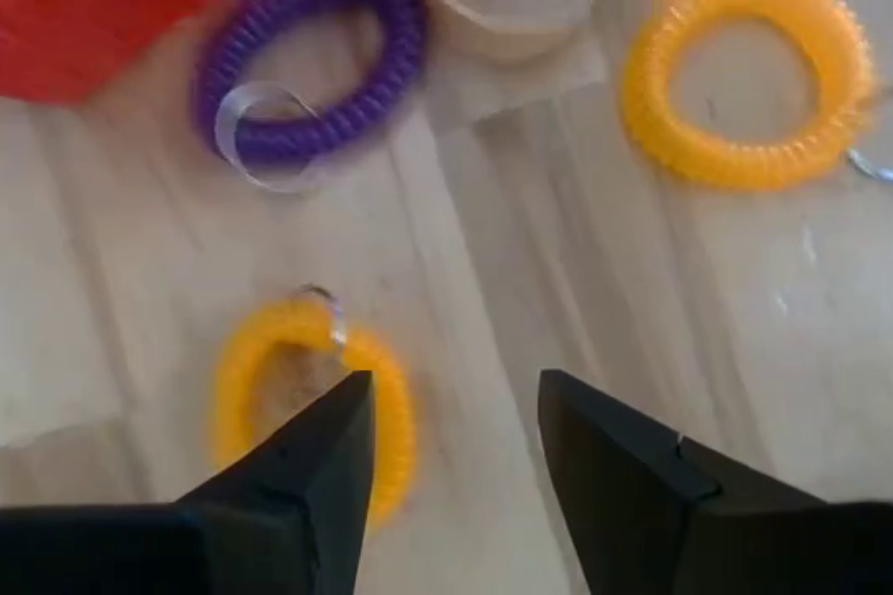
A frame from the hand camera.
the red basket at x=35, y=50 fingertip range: 11.1 cm
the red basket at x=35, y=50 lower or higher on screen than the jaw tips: higher
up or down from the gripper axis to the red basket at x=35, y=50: up
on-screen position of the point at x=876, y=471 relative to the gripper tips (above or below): below
